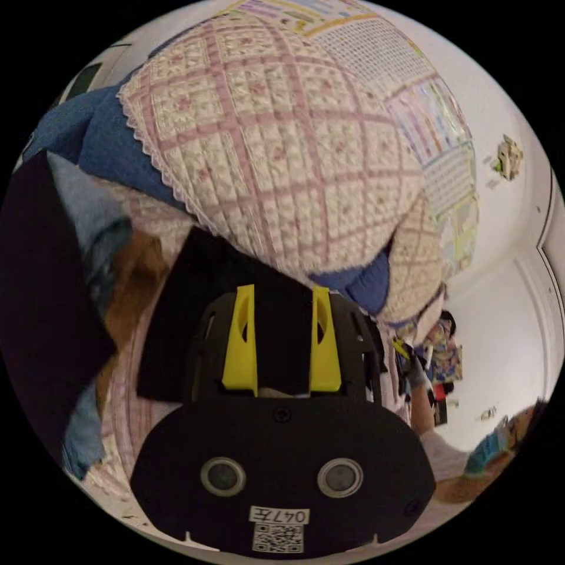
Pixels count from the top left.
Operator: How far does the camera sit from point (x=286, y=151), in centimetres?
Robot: Depth: 36.3 cm.
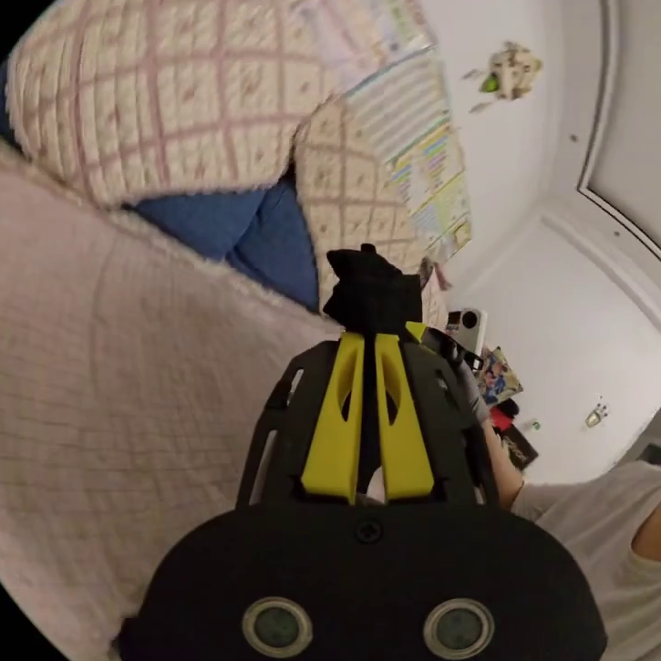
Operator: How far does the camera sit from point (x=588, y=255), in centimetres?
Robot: Depth: 259.5 cm.
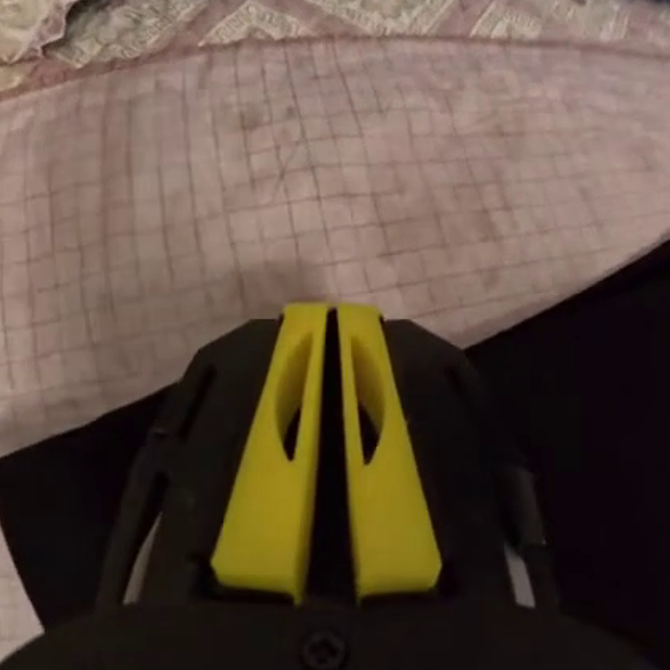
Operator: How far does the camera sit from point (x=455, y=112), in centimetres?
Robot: Depth: 36.9 cm.
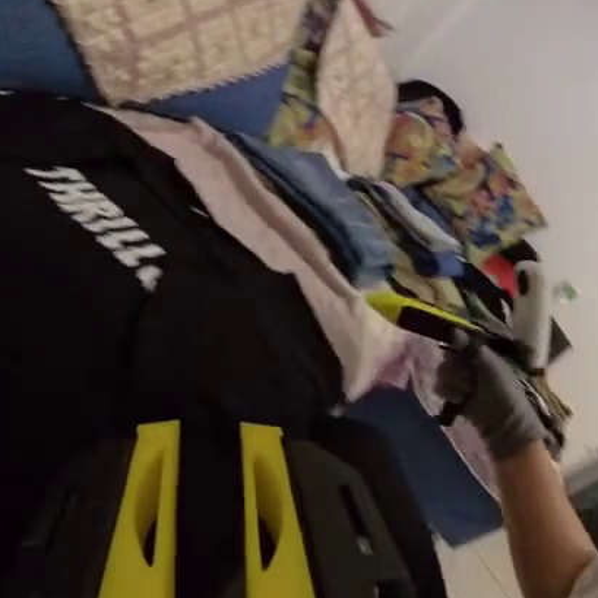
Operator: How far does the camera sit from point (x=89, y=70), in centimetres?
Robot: Depth: 78.7 cm.
